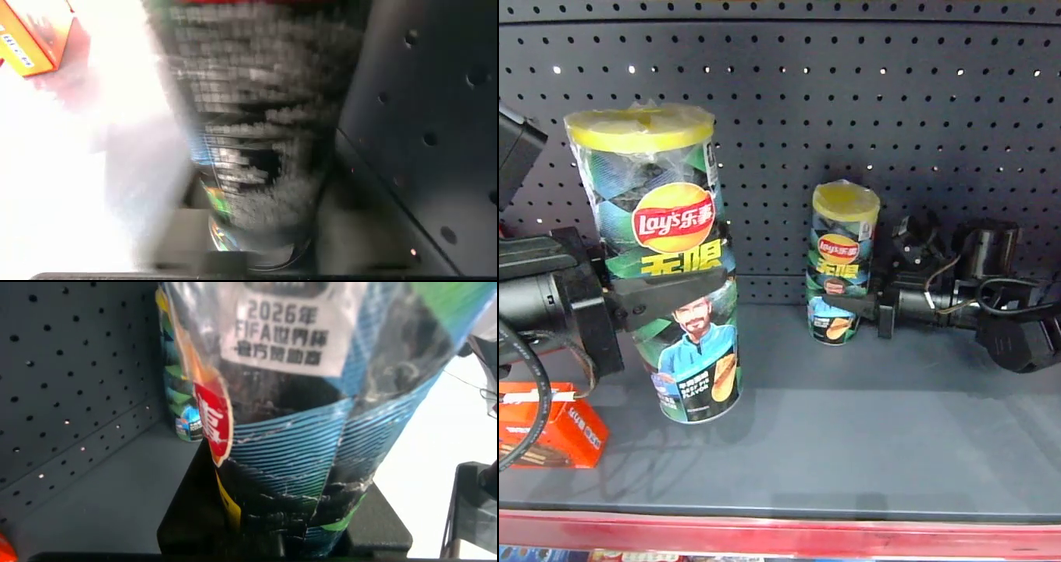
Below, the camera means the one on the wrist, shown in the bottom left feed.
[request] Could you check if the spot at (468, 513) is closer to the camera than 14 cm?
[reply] no
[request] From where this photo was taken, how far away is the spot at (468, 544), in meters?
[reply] Somewhere near 0.334 m.
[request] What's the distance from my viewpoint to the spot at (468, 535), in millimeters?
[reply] Roughly 341 mm.
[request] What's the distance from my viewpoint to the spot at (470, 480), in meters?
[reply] Roughly 0.390 m.
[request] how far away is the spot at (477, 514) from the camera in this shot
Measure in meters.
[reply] It's roughly 0.359 m from the lens.
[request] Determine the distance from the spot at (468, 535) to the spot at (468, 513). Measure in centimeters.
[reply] It comes to 3.4 cm.
